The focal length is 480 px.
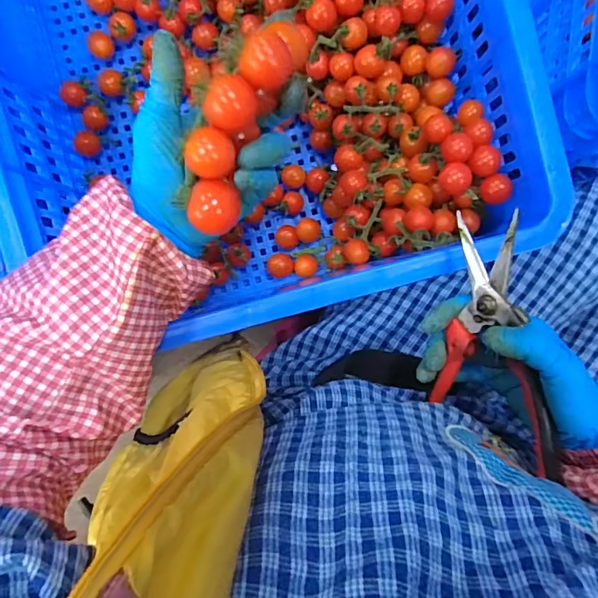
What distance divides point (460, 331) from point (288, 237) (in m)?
0.210

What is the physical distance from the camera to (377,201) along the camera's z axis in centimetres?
44.5

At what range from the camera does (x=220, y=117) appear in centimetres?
25.7

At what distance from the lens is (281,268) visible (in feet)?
1.589

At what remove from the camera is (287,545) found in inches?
7.41

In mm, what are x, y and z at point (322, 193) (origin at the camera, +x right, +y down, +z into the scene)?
(23, -106, 481)

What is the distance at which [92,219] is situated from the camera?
0.956ft

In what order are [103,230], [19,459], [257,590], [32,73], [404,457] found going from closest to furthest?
[257,590] → [404,457] → [19,459] → [103,230] → [32,73]

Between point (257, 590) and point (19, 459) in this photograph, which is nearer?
point (257, 590)

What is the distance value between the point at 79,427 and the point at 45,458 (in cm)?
2.4

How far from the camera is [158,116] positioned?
275 millimetres

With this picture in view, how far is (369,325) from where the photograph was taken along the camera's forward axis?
43.4 cm

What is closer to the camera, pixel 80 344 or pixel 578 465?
pixel 80 344

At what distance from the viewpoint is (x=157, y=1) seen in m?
0.465

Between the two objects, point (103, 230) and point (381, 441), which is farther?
point (103, 230)

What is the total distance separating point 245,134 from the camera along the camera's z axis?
11.36 inches

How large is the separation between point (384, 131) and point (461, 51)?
93mm

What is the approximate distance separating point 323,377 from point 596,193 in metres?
0.290

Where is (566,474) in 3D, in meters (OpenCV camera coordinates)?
(0.172, 0.113, 0.307)

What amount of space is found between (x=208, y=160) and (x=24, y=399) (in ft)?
0.560

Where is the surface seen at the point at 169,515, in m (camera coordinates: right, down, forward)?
(-0.042, 0.070, 0.156)

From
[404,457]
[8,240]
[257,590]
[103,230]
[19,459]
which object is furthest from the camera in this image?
[8,240]

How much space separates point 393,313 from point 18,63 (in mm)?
391
